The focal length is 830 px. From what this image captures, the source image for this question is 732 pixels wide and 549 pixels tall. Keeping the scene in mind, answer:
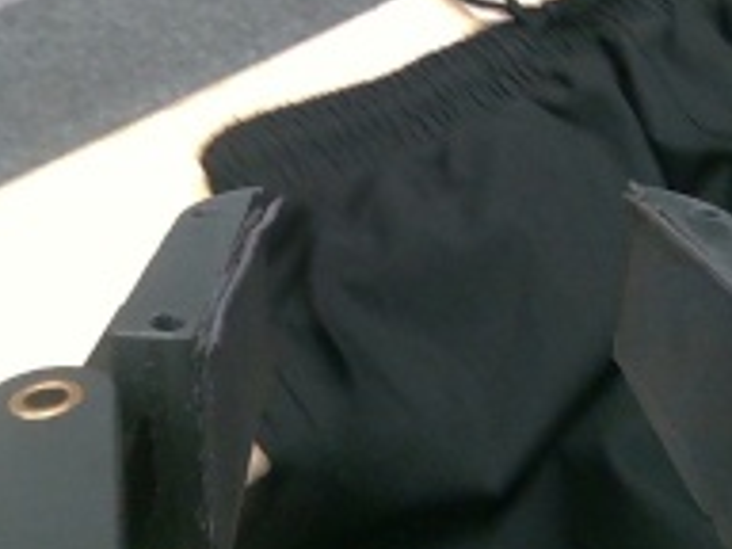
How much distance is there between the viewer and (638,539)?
23.5 cm

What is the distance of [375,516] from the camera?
0.23m

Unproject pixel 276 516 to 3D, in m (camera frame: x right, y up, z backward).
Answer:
(-0.024, -0.065, -0.230)

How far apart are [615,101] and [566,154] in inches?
1.32

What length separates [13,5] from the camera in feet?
4.11

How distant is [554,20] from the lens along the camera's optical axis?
333mm

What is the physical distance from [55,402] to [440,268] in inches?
7.92

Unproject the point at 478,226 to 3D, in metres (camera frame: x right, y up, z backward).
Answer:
(0.036, 0.016, -0.269)

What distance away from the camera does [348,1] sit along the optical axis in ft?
3.98

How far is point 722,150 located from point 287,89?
0.17 meters

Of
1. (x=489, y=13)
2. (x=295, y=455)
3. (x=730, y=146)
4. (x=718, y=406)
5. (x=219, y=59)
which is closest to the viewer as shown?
(x=718, y=406)

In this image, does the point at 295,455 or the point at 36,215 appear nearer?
the point at 295,455

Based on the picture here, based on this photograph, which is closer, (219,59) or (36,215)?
(36,215)

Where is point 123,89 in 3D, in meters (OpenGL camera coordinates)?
(-0.342, 0.262, -1.148)

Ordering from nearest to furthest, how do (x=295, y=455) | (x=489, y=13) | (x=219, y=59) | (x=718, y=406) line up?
(x=718, y=406)
(x=295, y=455)
(x=489, y=13)
(x=219, y=59)

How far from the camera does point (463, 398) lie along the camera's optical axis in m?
0.24

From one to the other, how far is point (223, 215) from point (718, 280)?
0.05m

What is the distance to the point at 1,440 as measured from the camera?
0.06m

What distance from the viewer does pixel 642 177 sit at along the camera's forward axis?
28.0 cm

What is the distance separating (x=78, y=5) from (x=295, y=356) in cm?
116.8

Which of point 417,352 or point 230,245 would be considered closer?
point 230,245

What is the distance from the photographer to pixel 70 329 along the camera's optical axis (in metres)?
0.29

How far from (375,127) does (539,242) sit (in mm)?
81
